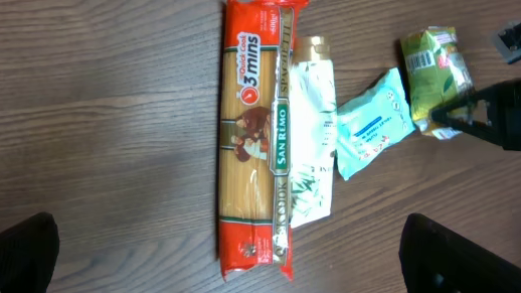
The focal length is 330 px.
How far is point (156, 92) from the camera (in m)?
0.354
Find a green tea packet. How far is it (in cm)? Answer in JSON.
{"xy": [436, 65], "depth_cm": 38.6}
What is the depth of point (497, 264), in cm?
6.4
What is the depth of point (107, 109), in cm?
34.1
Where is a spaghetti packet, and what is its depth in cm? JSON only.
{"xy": [254, 191], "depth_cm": 33.9}
